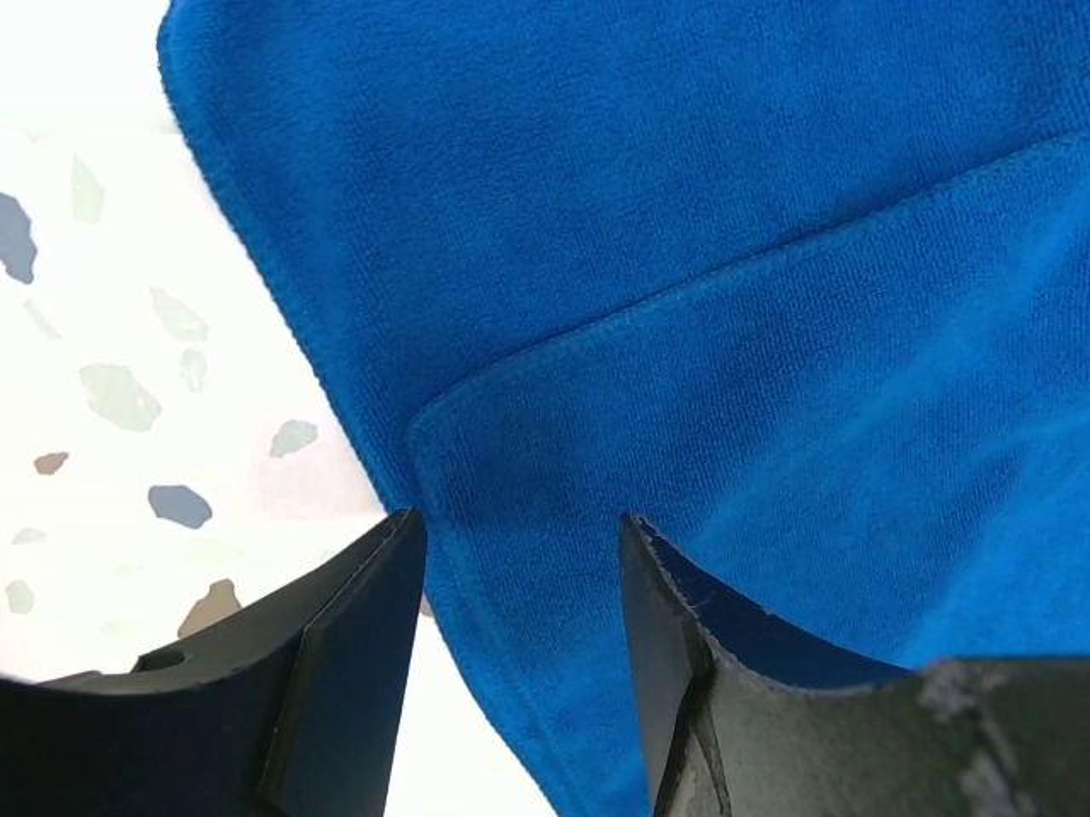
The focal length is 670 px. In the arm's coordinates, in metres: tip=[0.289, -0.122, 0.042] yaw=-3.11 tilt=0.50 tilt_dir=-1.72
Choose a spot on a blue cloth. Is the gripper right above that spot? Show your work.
Blue cloth: at (728, 271)
Where the gripper would land: (512, 466)
Offset right in the image ≈ 0.054 m
Offset up in the image ≈ 0.050 m
Image right, in the arm's axes = (cos(yaw), sin(yaw)) = (cos(-3.11), sin(-3.11)) = (-1.000, -0.032)
Image up, in the arm's axes = (-sin(yaw), cos(yaw)) = (0.032, -1.000)
Move = offset right × image right + offset up × image up = 0.054 × (-1.000, -0.032) + 0.050 × (0.032, -1.000) = (-0.052, -0.052) m
Goal = tip + move = (0.289, -0.122) + (-0.052, -0.052) = (0.237, -0.174) m
Distance to move = √((-0.052)² + (-0.052)²) = 0.074 m
Lined up (within 0.02 m)? 0.074 ≥ 0.02, so no
